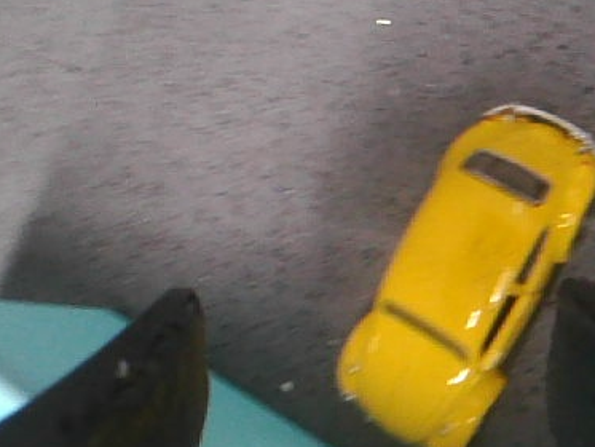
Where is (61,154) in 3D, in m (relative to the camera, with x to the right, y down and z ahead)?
(-0.095, -0.028, 0.327)

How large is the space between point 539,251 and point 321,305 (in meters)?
0.08

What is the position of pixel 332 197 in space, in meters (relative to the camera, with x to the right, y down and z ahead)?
(0.012, -0.009, 0.273)

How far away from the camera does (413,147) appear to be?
261 mm

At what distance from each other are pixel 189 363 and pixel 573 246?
0.16m

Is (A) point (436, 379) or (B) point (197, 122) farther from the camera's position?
(B) point (197, 122)

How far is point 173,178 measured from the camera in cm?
30.3

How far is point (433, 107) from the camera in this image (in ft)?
0.85

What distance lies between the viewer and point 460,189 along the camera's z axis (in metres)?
0.22

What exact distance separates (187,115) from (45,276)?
0.09 m

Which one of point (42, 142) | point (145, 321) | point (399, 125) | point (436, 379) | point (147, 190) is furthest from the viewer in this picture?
point (42, 142)

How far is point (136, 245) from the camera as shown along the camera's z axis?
0.31 metres

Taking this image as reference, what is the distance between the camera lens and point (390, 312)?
226 mm

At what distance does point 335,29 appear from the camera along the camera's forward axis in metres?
0.28

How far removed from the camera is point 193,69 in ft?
1.00

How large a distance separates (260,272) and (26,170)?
0.382ft

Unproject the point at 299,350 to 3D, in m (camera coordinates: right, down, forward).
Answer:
(0.001, 0.043, 0.273)

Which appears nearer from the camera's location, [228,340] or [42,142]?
[228,340]

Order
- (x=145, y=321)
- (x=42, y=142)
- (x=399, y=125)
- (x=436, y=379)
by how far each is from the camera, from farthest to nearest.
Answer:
(x=42, y=142) → (x=399, y=125) → (x=436, y=379) → (x=145, y=321)

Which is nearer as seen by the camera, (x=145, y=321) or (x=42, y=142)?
(x=145, y=321)

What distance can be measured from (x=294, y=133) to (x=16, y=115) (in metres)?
0.13

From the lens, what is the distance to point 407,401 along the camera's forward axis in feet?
0.75

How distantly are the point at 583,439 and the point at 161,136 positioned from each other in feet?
0.76
